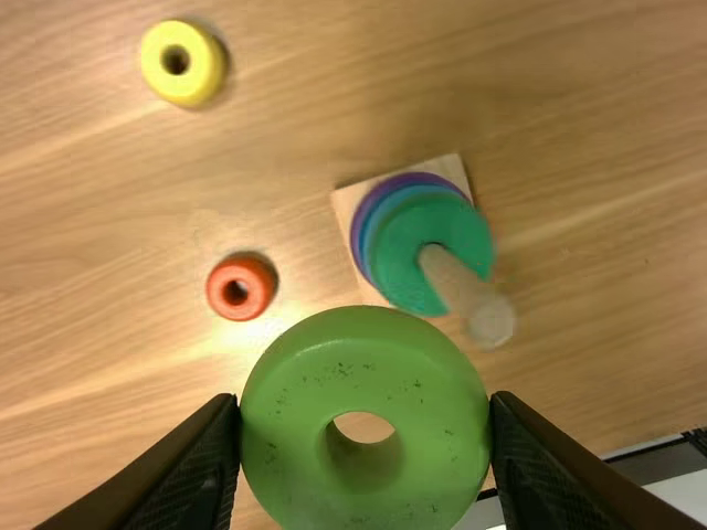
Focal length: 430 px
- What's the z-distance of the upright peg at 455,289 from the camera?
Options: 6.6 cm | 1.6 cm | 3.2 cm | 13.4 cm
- 13.4 cm
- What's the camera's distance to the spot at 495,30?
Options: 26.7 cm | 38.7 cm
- 26.7 cm
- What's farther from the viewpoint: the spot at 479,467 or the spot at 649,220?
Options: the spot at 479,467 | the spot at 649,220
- the spot at 649,220
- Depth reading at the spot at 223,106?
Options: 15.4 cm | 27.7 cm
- 27.7 cm
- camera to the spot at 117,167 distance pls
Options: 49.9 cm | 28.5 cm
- 28.5 cm
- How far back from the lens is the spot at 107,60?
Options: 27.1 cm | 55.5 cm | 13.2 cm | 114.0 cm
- 27.1 cm
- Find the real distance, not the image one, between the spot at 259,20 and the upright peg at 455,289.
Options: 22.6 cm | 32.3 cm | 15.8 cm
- 22.6 cm
